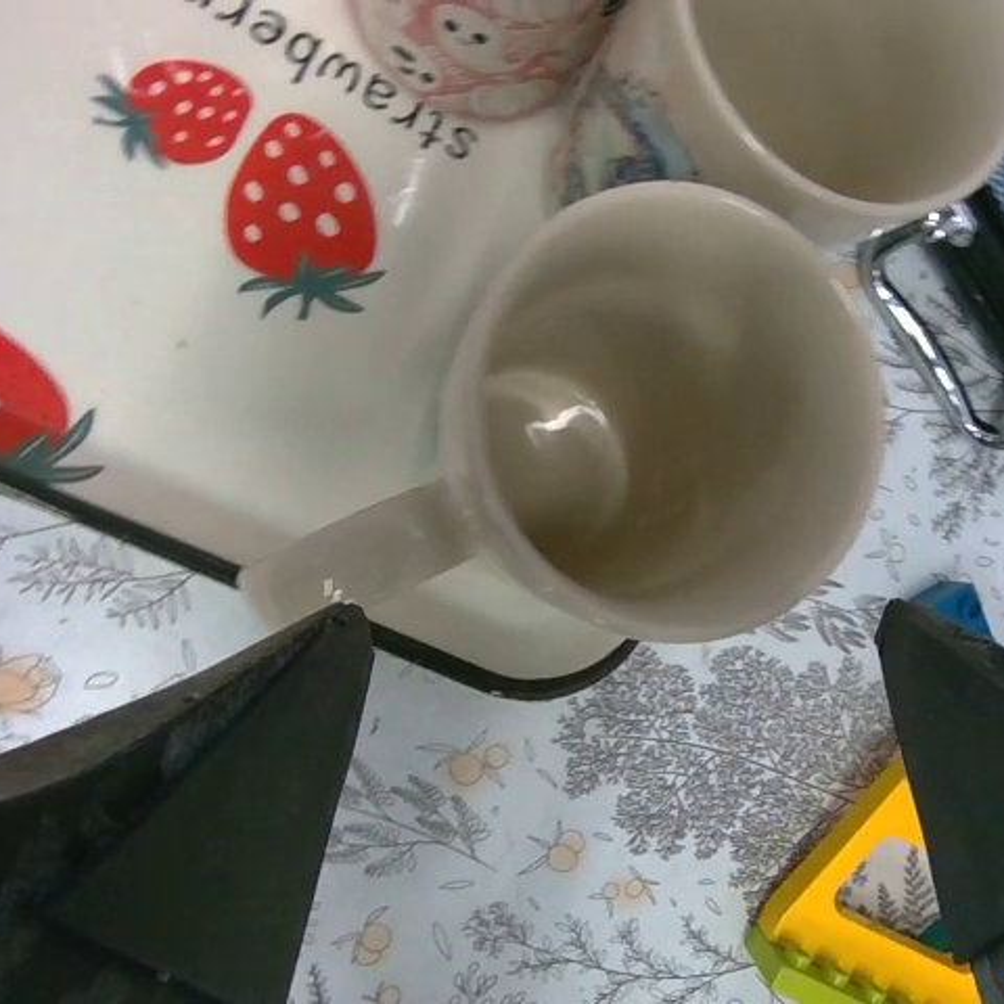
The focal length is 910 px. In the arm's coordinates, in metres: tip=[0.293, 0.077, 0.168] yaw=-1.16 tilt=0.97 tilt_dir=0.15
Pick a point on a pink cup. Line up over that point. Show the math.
Pink cup: pixel (480, 53)
Going straight down, the gripper lands at: (578, 614)
Error right in the picture: about -0.003 m
Error up in the picture: about 0.155 m
Picture right, in the arm's axes = (cos(yaw), sin(yaw)) = (cos(-1.16), sin(-1.16)) = (0.399, -0.917)
Picture up, in the arm's axes = (-sin(yaw), cos(yaw)) = (0.917, 0.399)
Move = error right * picture right + error up * picture up = -0.003 * (0.399, -0.917) + 0.155 * (0.917, 0.399) = (0.141, 0.065) m
New position = tip + move = (0.293, 0.077) + (0.141, 0.065) = (0.434, 0.142) m
Distance to move = sqrt(0.141^2 + 0.065^2) = 0.155 m
Lined up already (within 0.02 m)? 0.155 >= 0.02, so no
